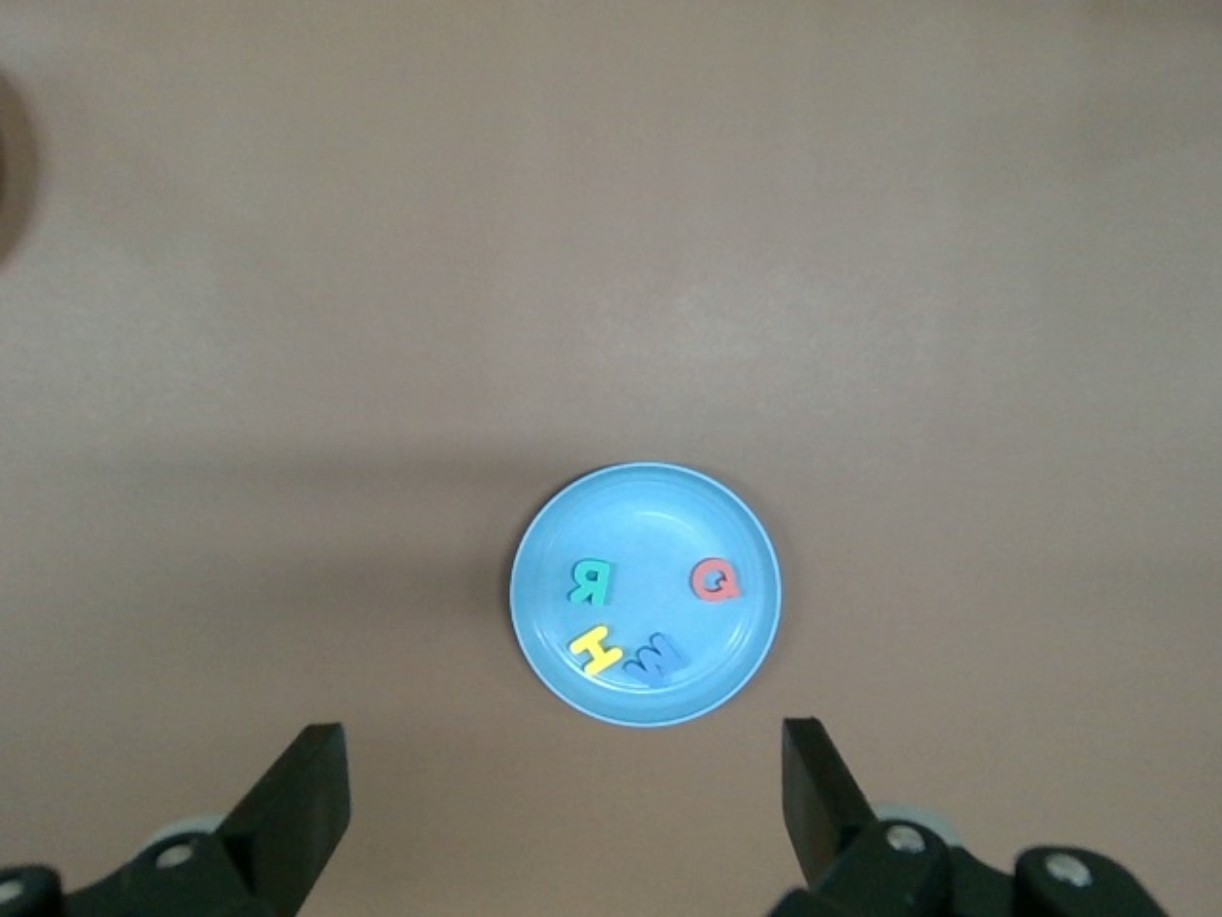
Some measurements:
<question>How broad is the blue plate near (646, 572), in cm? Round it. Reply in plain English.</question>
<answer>The blue plate near (646, 572) is approximately 20 cm in width.</answer>
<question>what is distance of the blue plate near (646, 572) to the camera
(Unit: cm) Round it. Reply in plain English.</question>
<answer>The blue plate near (646, 572) lies at roughly 56 cm from the camera.</answer>
